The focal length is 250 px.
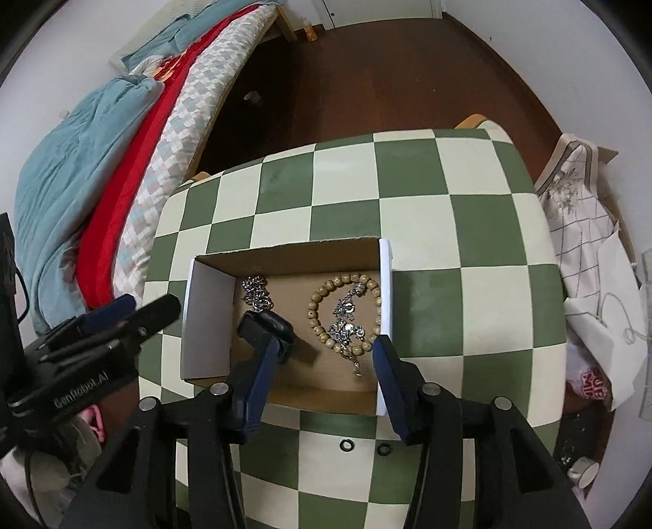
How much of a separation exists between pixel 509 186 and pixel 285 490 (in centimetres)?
42.1

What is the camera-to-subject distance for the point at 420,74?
33.39 inches

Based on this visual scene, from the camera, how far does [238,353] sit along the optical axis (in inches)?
10.27

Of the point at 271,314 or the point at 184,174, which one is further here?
the point at 184,174

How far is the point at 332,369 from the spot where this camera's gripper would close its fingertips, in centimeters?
10.9

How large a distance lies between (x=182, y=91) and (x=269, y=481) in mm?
919

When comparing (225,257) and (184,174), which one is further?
(184,174)

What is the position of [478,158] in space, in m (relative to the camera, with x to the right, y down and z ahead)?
(0.179, -0.137, 0.227)

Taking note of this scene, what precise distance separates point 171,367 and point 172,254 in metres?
0.171

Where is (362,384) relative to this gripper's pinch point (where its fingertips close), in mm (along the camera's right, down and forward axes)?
(34, 63, 85)

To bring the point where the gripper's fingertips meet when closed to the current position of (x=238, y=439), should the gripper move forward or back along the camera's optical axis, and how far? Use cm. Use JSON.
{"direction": "back", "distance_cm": 7.1}

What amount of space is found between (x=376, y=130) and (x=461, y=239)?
2.623 ft

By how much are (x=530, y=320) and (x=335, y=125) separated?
38.46 inches

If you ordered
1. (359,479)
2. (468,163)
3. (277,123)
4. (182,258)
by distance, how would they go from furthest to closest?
(277,123)
(182,258)
(468,163)
(359,479)

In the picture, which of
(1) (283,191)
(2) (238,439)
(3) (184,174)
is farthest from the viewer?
(3) (184,174)

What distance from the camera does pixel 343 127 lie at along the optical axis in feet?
2.868

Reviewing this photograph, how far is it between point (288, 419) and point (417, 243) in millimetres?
219

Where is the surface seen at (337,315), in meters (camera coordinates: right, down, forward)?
(0.013, 0.037, 0.236)

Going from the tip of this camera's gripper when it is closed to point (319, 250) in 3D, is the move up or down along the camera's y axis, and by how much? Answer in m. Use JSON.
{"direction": "up", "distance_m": 0.057}

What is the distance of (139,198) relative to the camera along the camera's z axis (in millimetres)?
405

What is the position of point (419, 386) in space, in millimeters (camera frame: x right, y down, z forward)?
(31, 36, 72)

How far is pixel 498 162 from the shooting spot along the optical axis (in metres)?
0.219

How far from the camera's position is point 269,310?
259mm

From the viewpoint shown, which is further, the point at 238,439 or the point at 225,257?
the point at 225,257

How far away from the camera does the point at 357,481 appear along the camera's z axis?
18.7 centimetres

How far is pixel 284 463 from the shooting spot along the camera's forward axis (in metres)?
0.214

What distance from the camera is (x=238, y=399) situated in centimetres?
6.6
